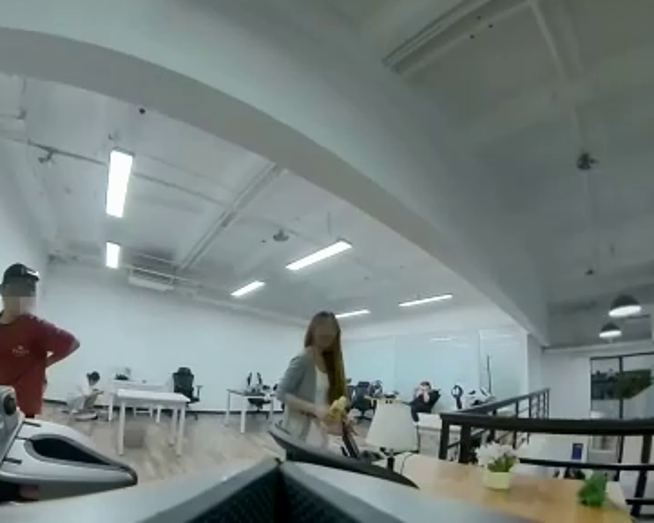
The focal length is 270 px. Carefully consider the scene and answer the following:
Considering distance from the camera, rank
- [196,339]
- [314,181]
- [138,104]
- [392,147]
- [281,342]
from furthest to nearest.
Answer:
1. [281,342]
2. [196,339]
3. [392,147]
4. [314,181]
5. [138,104]

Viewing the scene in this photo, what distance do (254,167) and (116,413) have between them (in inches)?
191.83

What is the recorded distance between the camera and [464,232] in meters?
2.06

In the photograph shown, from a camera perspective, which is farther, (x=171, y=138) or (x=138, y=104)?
(x=171, y=138)

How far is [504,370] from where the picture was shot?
4193mm

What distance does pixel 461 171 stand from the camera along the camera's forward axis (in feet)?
7.89

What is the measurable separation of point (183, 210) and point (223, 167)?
1.18m

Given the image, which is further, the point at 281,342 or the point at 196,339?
the point at 281,342

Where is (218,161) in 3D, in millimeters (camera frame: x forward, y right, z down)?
(2697, -1090, -1070)

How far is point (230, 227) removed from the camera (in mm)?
4175

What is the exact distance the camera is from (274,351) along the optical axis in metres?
6.35

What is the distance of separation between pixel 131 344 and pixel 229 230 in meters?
3.22

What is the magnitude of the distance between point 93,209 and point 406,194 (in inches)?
158.09

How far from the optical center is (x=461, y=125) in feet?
7.83

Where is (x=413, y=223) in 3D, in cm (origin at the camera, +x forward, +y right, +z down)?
(166.3, 52.1, -23.5)

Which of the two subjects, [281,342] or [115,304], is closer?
[115,304]

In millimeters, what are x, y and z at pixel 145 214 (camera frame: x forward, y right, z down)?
(3477, -2568, -780)

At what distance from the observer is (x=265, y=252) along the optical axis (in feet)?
16.44

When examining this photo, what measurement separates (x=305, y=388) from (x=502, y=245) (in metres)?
2.69

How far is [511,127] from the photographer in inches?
90.20

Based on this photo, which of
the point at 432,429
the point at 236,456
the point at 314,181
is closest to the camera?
the point at 314,181

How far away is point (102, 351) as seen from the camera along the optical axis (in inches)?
161.27

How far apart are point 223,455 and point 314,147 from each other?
3.48 meters
